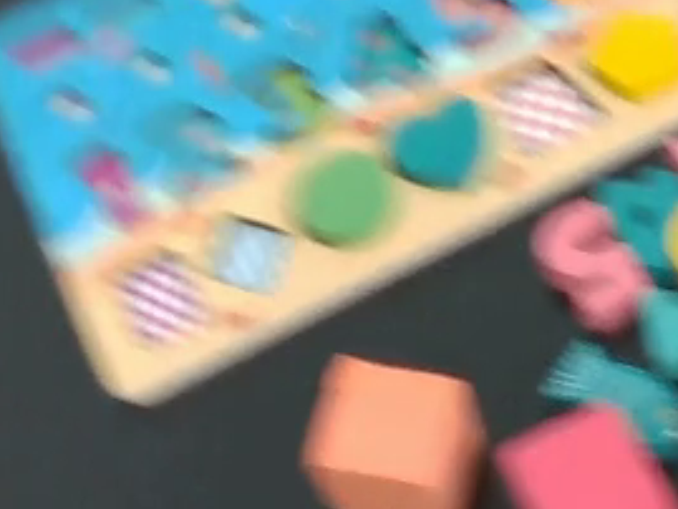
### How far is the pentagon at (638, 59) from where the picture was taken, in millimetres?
It's roughly 521 millimeters from the lens.

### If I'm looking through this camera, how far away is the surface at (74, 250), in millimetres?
536 millimeters, roughly.

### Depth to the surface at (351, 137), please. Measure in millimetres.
536 millimeters or so.

